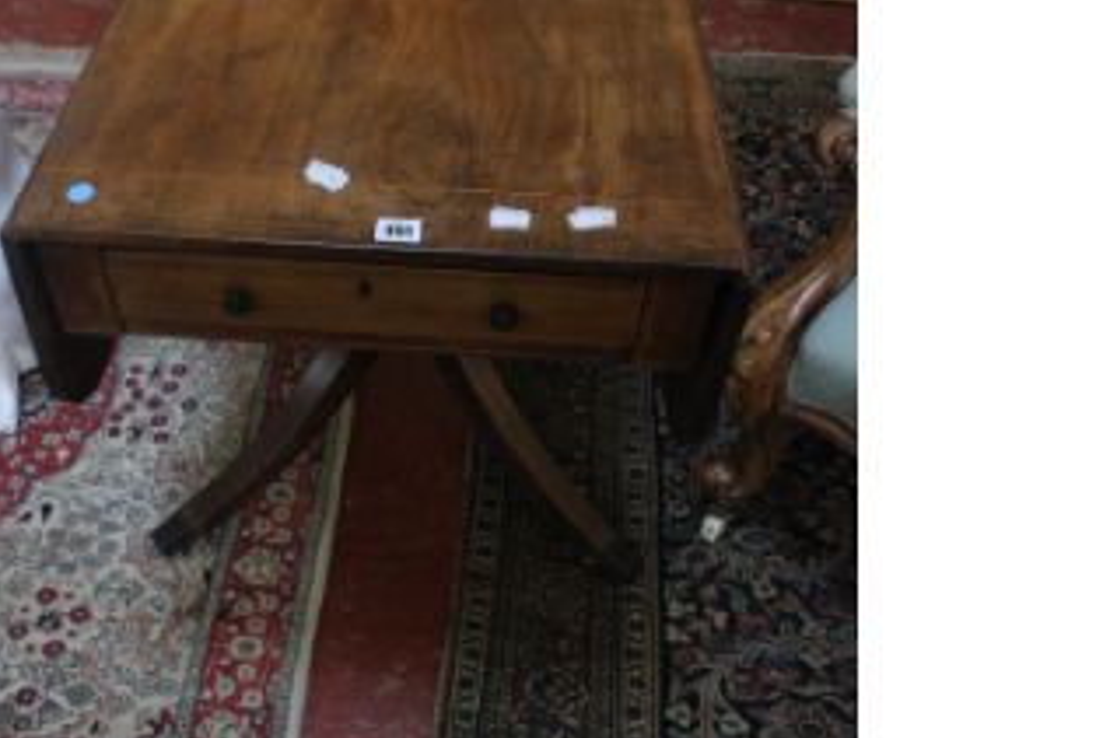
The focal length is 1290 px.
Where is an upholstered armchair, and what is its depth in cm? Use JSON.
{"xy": [796, 344], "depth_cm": 125.9}
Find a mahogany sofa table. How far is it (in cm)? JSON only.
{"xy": [397, 113], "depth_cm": 109.5}
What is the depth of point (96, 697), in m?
1.346
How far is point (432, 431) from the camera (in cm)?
159.8
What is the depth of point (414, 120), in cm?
108.9
